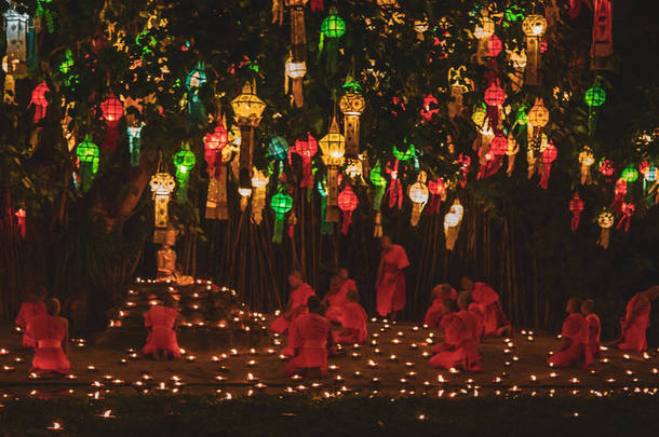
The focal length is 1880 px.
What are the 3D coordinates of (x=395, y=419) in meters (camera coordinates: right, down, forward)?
(0.40, 1.22, 11.47)

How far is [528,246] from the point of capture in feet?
89.0

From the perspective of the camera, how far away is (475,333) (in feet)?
61.1

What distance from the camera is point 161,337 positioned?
19.1 metres

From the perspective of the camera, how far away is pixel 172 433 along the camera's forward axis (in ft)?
34.4

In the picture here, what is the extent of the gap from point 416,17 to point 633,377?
17.4ft

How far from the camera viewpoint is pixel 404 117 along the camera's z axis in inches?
541

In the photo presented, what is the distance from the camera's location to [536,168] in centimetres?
2532

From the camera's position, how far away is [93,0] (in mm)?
13504

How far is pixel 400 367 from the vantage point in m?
19.0

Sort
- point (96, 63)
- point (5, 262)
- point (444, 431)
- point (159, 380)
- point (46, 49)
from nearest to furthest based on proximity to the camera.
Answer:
point (444, 431) → point (96, 63) → point (159, 380) → point (46, 49) → point (5, 262)

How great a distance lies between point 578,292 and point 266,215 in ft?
17.0

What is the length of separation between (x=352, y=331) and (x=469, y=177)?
2.92 m

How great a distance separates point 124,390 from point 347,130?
2931 mm

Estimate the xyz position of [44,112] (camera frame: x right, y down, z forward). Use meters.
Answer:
(-2.42, -0.90, 16.00)

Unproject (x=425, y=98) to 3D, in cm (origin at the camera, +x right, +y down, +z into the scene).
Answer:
(80, -101, 1581)

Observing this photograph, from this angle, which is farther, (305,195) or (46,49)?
(305,195)

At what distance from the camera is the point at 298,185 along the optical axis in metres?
29.4

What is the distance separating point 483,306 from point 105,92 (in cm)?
1122

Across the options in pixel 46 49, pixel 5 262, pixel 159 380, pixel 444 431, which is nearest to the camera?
pixel 444 431

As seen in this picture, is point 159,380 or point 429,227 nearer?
point 159,380

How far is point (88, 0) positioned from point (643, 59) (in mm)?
10112

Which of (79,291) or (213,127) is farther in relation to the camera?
(79,291)
